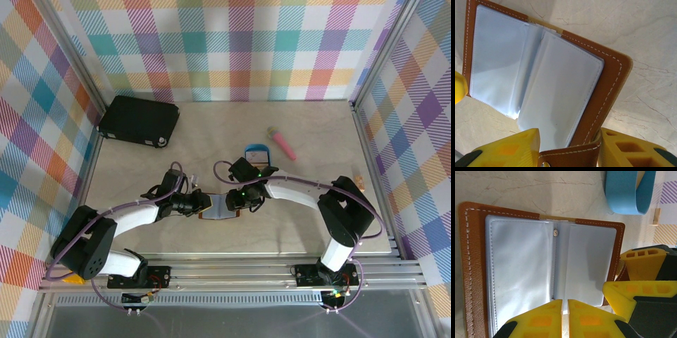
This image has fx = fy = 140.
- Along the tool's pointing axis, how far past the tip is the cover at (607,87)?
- 0.9 inches.
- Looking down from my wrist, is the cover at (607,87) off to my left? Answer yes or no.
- No.
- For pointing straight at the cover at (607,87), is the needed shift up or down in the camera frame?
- Up.
